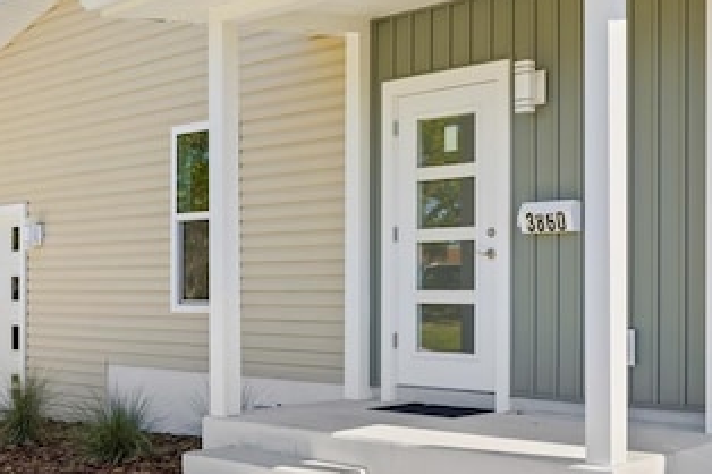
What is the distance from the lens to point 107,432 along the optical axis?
26.8 ft

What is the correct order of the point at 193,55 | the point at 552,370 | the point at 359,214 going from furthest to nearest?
1. the point at 193,55
2. the point at 359,214
3. the point at 552,370

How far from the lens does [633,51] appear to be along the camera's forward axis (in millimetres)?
6078

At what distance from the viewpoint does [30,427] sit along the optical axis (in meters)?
9.35

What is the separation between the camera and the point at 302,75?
27.9 feet

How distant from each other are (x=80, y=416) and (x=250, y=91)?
3.84 metres

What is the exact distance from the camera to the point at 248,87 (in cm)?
904

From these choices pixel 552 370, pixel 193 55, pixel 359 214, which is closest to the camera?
pixel 552 370

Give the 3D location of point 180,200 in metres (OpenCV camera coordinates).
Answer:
(-1.54, -0.31, 9.71)

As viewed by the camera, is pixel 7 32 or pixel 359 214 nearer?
pixel 359 214

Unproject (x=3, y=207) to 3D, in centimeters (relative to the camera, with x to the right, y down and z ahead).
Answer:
(-380, -31, 1212)

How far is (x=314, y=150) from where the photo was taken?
8380 millimetres

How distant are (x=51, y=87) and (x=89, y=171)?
1.17 metres

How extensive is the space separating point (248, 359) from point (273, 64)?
2409 mm

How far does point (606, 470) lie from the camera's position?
4.65 metres

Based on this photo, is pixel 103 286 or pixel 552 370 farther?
pixel 103 286

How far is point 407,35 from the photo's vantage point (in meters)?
7.55

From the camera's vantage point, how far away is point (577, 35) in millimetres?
6449

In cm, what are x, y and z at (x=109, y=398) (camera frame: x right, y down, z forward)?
(-230, 152, 1031)

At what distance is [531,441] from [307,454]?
4.48 feet

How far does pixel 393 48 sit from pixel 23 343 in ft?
19.9

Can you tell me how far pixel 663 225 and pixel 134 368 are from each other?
19.0 ft

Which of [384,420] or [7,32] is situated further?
[7,32]
